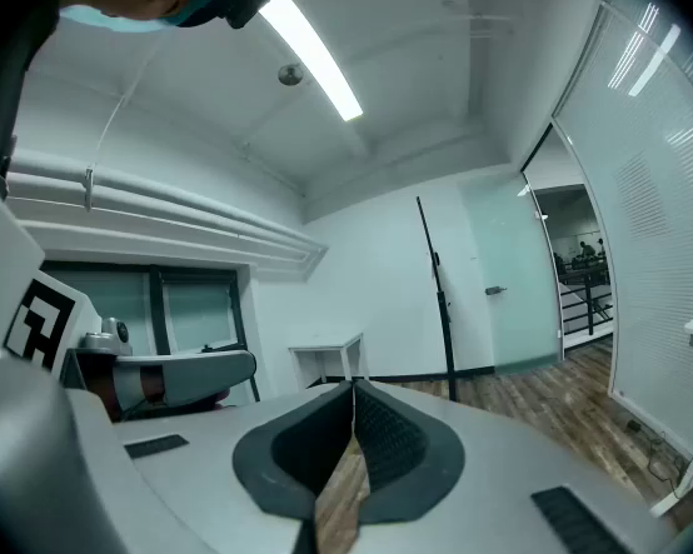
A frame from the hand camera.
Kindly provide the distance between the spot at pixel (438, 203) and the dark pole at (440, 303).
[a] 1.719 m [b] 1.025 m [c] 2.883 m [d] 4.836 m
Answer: a
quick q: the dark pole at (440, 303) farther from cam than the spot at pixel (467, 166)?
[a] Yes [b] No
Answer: b
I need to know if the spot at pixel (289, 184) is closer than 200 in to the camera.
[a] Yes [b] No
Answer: a
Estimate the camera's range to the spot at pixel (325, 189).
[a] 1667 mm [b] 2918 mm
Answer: b
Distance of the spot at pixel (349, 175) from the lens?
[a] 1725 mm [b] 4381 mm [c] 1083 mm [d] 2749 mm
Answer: d
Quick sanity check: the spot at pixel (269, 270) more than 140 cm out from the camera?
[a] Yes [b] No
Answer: a
